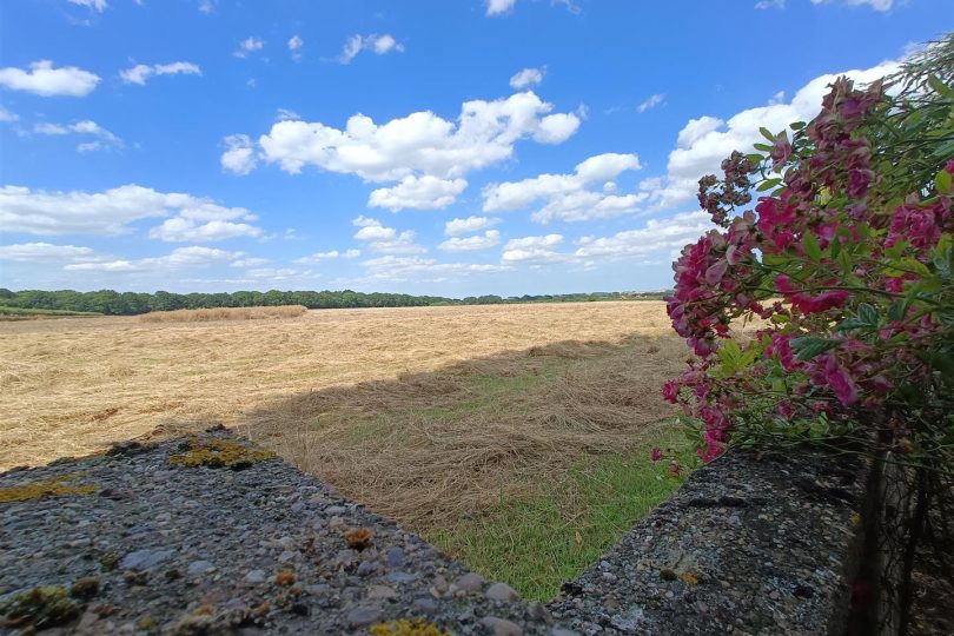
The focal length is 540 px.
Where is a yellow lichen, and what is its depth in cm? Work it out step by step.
Position in the image: (219, 455)
Opposite edges: (170, 456), (275, 456)
Apparent span = 275 - 170 = 105 px
Actual span: about 7.0 cm
Distance from the camera = focal length * actual span / apparent span = 540 * 7.0 / 105 = 36.0 cm
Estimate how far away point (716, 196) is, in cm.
35.8
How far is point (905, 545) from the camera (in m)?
0.352
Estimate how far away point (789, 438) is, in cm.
36.4
